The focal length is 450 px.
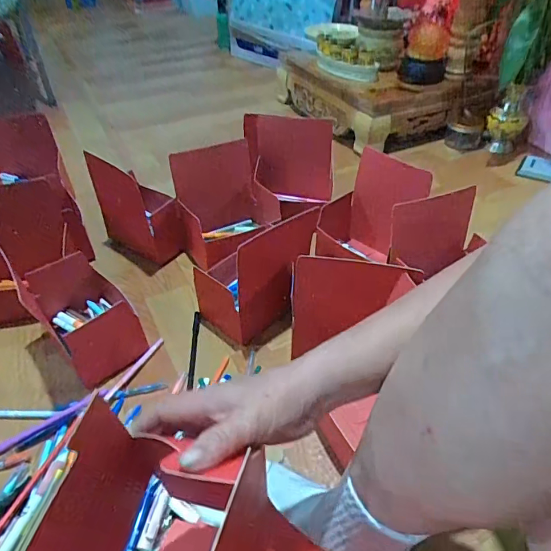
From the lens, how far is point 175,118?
4.951 feet

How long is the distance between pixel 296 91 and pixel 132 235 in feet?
2.91

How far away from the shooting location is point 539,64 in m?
1.00

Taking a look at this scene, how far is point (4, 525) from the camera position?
0.49 meters

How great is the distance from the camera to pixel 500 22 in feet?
3.46

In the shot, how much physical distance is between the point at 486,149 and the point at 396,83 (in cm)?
28.5

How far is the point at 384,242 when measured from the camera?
927mm

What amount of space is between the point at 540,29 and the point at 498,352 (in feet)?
3.15

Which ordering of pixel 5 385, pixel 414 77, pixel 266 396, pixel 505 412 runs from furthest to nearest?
pixel 414 77 → pixel 5 385 → pixel 266 396 → pixel 505 412

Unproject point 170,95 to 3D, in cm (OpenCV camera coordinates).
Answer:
(-35.1, -60.0, 150.2)

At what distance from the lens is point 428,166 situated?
3.998ft

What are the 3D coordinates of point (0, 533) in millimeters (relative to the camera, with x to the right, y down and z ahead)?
(-294, 276, 481)

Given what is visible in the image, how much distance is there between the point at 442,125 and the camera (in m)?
1.16

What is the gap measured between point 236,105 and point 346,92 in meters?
0.45

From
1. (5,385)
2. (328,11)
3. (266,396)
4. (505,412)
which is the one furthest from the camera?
(328,11)

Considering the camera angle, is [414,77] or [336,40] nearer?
[414,77]

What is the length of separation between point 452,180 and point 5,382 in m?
1.02

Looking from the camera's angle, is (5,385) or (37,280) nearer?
(5,385)

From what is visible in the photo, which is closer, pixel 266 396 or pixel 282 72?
pixel 266 396

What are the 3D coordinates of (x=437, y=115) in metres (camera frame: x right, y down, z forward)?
(0.410, -0.406, 1.143)

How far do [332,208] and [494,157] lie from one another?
55.0 centimetres

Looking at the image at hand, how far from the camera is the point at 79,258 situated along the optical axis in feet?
2.39

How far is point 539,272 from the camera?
19.0 cm
